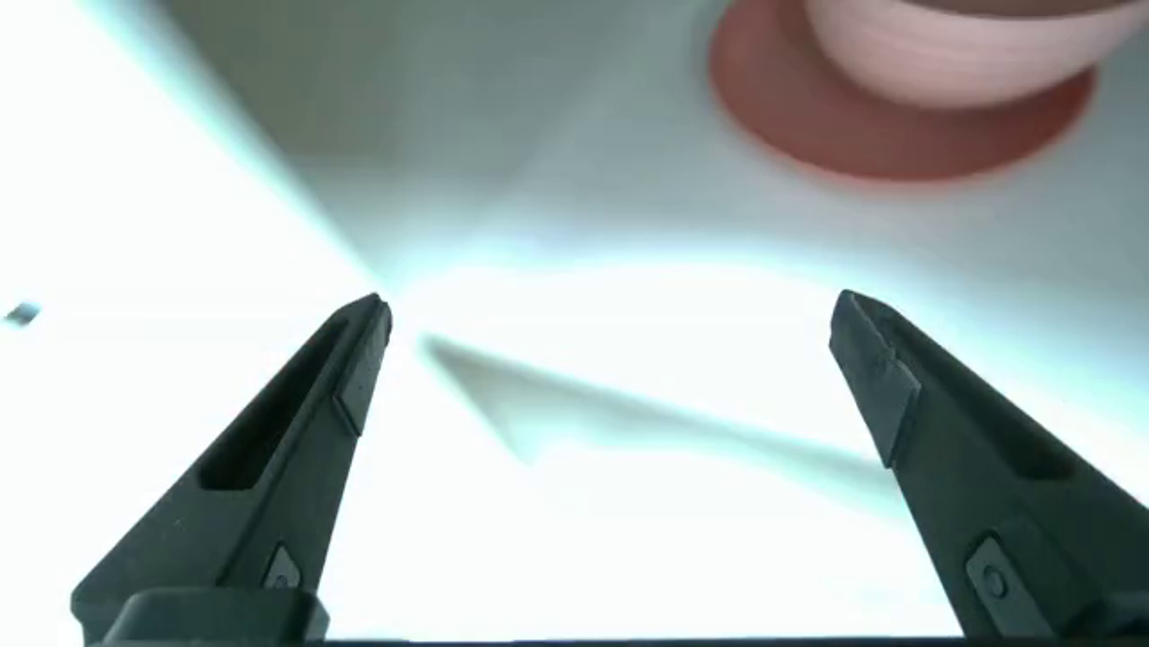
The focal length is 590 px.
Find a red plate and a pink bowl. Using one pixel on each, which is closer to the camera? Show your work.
Red plate: at (868, 137), depth ~ 25.7 cm
Pink bowl: at (936, 53), depth ~ 22.1 cm
Comparison: 22.1 < 25.7
Closer to the camera: pink bowl
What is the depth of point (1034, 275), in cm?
22.3
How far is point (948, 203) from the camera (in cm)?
24.1
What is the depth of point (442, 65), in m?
0.323
